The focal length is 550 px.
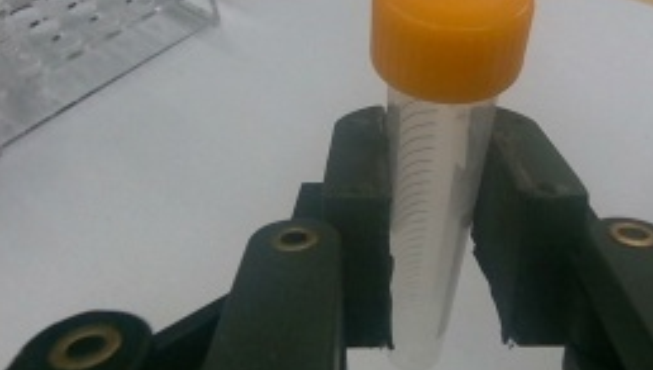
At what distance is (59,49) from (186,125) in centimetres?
7.8

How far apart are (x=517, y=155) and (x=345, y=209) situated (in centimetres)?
2.8

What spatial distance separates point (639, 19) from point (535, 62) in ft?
0.28

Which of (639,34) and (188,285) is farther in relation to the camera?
(639,34)

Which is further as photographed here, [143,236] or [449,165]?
[143,236]

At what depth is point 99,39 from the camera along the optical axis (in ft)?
1.06

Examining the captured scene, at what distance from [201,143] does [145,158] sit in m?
0.03

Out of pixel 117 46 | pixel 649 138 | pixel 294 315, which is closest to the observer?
pixel 294 315

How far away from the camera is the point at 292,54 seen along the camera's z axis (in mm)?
340

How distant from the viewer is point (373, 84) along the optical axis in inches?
12.35

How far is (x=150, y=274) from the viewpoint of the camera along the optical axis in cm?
25.0

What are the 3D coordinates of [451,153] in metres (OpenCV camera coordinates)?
(0.018, -0.005, 0.078)

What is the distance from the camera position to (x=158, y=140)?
30.4 cm

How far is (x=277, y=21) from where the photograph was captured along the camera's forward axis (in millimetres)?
365

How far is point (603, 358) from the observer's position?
0.224 feet

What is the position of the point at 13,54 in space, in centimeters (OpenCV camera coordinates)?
(-15.6, -6.6, 29.3)

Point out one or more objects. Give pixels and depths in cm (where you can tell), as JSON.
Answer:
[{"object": "clear rack", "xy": [46, 1]}, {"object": "orange cap", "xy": [446, 19], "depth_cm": 6.1}]

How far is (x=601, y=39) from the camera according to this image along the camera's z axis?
0.32 m
